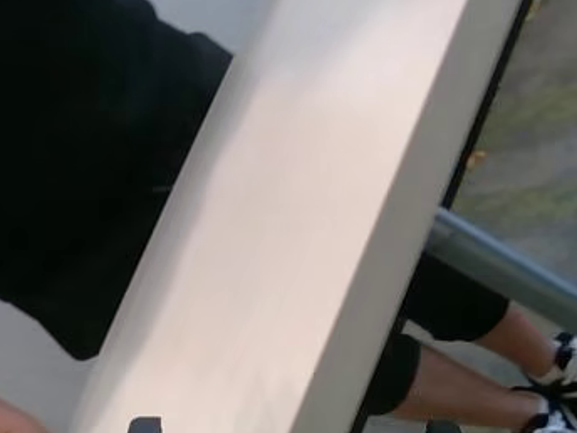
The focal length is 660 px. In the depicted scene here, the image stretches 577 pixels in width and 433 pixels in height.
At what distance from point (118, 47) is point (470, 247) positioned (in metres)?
0.34

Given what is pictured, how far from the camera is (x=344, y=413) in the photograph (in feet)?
0.60

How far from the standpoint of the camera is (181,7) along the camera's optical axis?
1.39 meters

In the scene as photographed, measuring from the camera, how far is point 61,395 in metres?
1.23

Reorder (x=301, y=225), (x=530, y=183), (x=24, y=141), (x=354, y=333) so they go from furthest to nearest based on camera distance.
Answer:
(x=530, y=183), (x=24, y=141), (x=301, y=225), (x=354, y=333)

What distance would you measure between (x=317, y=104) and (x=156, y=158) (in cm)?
33.4

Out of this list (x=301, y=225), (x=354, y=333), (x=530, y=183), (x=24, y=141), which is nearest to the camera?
(x=354, y=333)

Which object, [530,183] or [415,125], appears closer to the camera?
[415,125]

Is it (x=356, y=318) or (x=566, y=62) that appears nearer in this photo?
(x=356, y=318)

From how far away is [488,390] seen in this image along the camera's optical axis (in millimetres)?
956

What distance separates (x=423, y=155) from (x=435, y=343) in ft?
4.18

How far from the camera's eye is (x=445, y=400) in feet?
2.94

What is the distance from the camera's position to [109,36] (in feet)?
1.84

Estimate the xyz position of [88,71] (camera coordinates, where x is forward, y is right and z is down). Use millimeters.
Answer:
(543, -165, -118)

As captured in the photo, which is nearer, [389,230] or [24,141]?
[389,230]

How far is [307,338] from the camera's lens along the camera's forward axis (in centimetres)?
19.2

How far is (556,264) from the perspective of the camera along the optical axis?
123.4cm

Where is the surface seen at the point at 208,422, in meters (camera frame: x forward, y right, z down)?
(0.234, -0.029, 0.075)

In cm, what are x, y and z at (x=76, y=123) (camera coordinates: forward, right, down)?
(54.0, -17.5, -7.6)

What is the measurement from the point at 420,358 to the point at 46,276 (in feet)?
1.66

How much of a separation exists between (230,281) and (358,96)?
9.6 centimetres

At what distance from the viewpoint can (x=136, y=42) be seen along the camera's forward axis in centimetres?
58.7

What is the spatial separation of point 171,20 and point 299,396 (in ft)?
4.26
